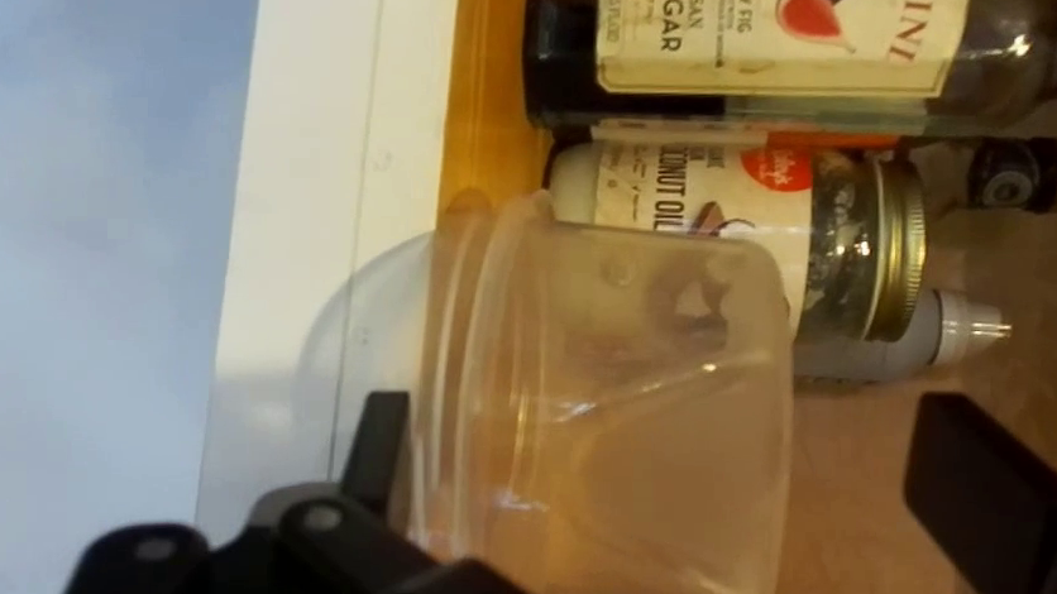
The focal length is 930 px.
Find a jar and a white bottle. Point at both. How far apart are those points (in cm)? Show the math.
Jar: at (822, 204), depth ~ 33.0 cm
White bottle: at (957, 326), depth ~ 39.4 cm
Difference across the image ~ 9.2 cm
Depth difference = 39.4 - 33.0 = 6.4 cm
Straight-line distance = sqrt(difference across the image**2 + depth difference**2) = sqrt(9.2**2 + 6.4**2) = 11.2 cm
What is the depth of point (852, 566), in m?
0.438
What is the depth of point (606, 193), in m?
0.344
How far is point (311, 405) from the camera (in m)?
0.210
